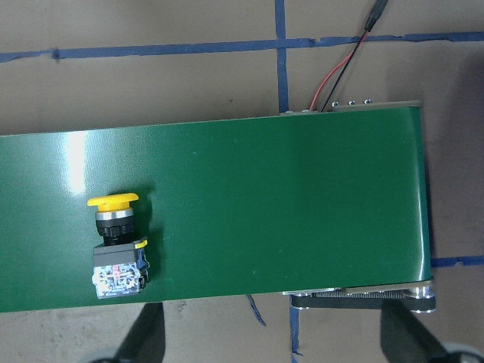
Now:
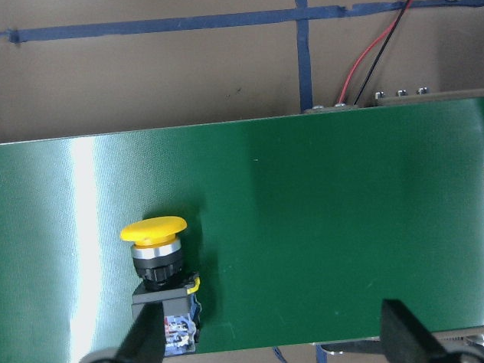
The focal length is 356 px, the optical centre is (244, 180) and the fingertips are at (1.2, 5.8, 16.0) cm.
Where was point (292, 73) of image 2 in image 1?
[272, 88]
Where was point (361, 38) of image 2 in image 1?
[327, 63]
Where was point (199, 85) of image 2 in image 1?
[199, 96]
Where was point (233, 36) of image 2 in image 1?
[228, 59]
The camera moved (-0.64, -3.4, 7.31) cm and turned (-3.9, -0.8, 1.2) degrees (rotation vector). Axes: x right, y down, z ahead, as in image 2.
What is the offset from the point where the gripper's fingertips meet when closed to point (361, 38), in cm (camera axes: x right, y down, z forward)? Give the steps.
Match in image 1: (327, 63)
Lens distortion: small
Corrected for the turn = (327, 63) rotated by (3.9, 0.8, -1.2) degrees = (332, 33)
Parallax in x = 332 - 361 = -29 px
Pixels from centre = 332 - 244 = 88 px
Depth = (focal length * move right - pixels from centre * move ahead) / parallax = (356 * (-0.64) - 88 * 7.31) / (-29) = (-227.84 - 643.28) / (-29) = -871.12 / (-29) = 30.0 cm
Right of the camera = (x - centre x) * depth / focal length = (361 - 244) * 30.0 / 356 = 9.9 cm
Down from the camera = (y - centre y) * depth / focal length = (38 - 180) * 30.0 / 356 = -12.0 cm
From the fingertips = (right, down, depth) - fingertips = (9.9, -12.0, 30.0) - (1.2, 5.8, 16.0) = (8.7, -17.8, 14.0) cm
Is that point where the fingertips would close? no
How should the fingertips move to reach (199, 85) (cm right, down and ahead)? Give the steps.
Match in image 1: (199, 96)
Lens distortion: small
Corrected for the turn = (199, 96) rotated by (3.9, 0.8, -1.2) degrees = (201, 71)
Parallax in y = 71 - 85 = -14 px
Pixels from centre = 71 - 180 = -109 px
Depth = (focal length * move down - pixels from centre * move ahead) / parallax = (356 * (-3.4) - (-109) * 7.31) / (-14) = (-1210.4 - (-796.79)) / (-14) = -413.61 / (-14) = 29.5 cm
Right of the camera = (x - centre x) * depth / focal length = (199 - 244) * 29.5 / 356 = -3.7 cm
Down from the camera = (y - centre y) * depth / focal length = (85 - 180) * 29.5 / 356 = -7.9 cm
From the fingertips = (right, down, depth) - fingertips = (-3.7, -7.9, 29.5) - (1.2, 5.8, 16.0) = (-4.9, -13.7, 13.5) cm
Is that point where the fingertips would close? no
